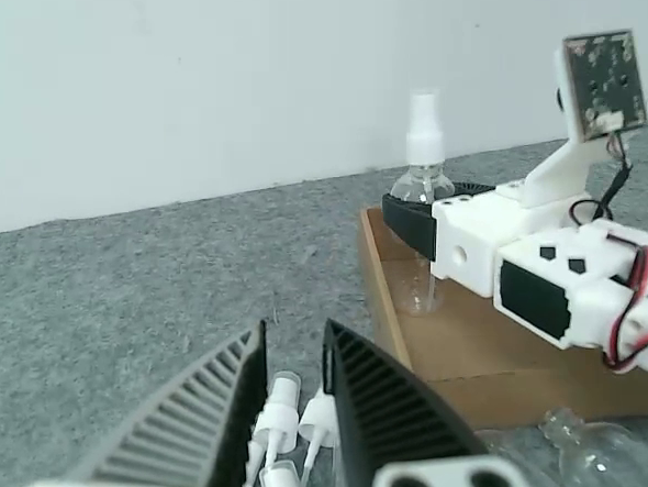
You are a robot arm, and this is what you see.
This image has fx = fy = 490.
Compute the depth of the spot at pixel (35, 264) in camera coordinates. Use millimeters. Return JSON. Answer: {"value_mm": 507}
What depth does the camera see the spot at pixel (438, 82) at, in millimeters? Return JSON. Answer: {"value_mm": 590}
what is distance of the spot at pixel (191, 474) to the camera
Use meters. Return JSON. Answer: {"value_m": 0.082}
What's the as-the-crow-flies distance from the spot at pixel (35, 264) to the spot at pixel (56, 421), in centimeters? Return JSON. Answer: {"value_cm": 21.0}
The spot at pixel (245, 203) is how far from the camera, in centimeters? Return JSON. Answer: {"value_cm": 57.1}
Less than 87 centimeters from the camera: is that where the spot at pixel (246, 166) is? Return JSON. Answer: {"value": true}
